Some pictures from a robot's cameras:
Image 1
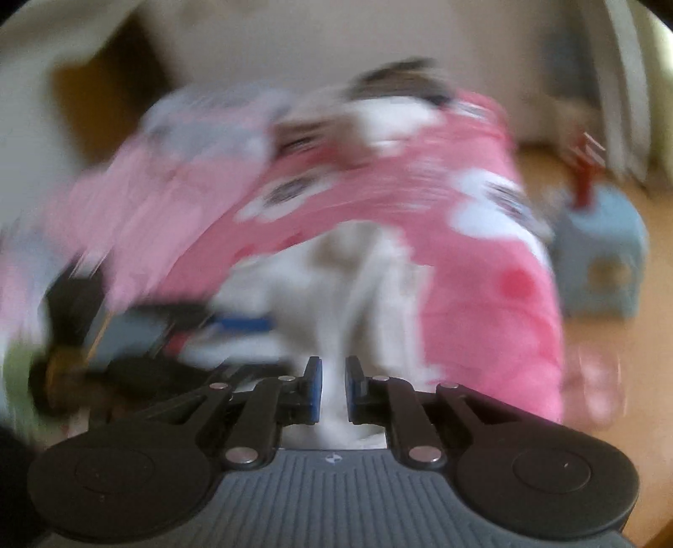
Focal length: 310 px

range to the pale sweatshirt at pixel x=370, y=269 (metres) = 0.29
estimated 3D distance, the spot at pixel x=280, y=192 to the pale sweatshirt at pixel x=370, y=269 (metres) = 0.48
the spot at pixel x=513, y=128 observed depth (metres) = 1.39
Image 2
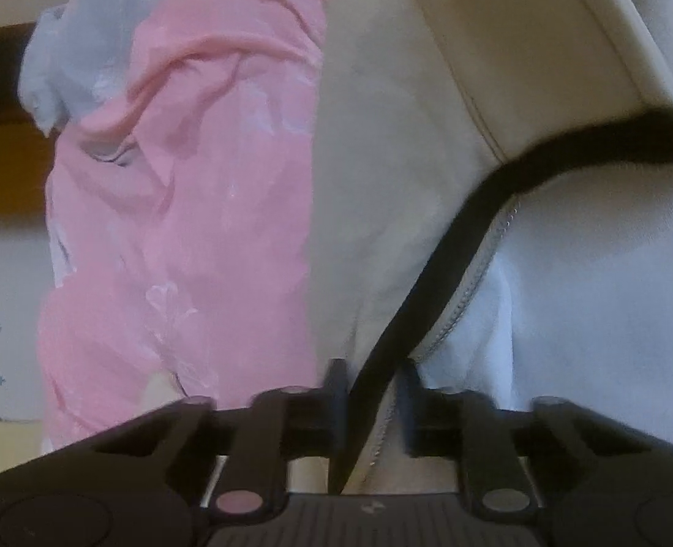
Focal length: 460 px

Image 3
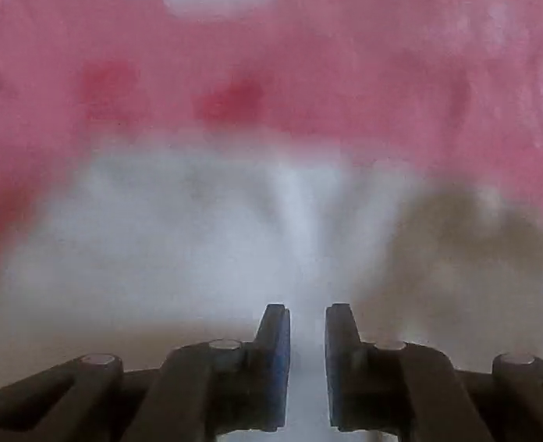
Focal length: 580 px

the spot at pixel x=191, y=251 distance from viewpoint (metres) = 0.20
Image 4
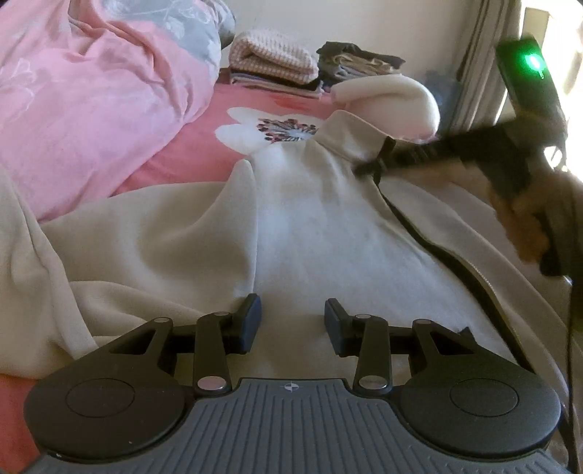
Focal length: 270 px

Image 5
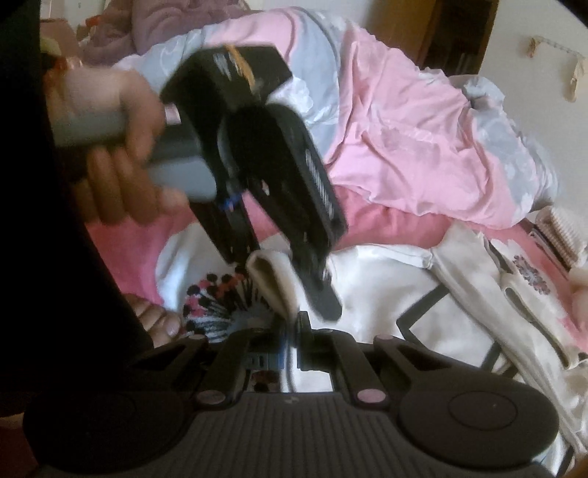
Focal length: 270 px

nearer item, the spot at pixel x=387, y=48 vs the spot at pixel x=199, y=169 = spot at pixel x=199, y=169
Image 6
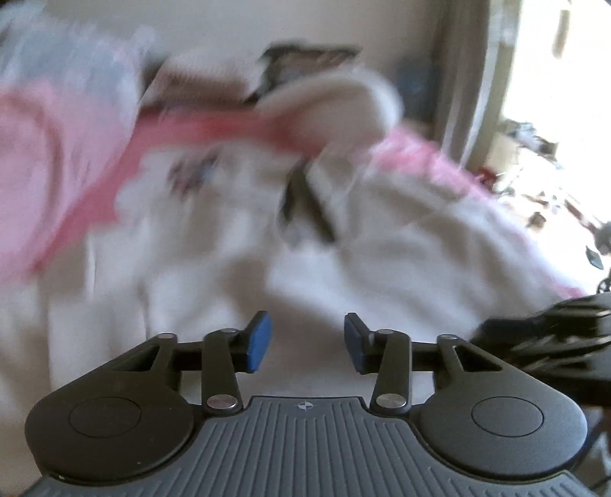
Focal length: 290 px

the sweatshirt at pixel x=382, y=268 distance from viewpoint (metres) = 0.22
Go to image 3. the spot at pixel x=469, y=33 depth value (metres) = 0.37
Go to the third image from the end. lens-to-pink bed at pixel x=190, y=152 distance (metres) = 0.28
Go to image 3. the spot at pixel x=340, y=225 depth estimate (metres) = 0.21
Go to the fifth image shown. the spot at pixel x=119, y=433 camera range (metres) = 0.04
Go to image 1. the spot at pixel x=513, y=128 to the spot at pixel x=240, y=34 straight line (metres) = 1.72
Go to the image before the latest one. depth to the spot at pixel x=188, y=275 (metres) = 0.24
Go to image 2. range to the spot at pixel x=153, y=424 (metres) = 0.08
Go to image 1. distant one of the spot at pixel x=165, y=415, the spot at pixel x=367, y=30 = spot at pixel x=367, y=30
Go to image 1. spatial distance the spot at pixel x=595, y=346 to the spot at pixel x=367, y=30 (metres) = 1.72
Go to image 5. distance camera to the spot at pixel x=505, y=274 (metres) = 0.36
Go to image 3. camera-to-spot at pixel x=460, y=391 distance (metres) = 0.08
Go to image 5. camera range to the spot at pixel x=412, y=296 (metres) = 0.28
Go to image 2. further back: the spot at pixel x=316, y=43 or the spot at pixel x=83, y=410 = spot at pixel x=83, y=410
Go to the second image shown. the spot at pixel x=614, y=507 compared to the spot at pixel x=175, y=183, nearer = spot at pixel x=614, y=507
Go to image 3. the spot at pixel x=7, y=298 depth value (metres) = 0.20
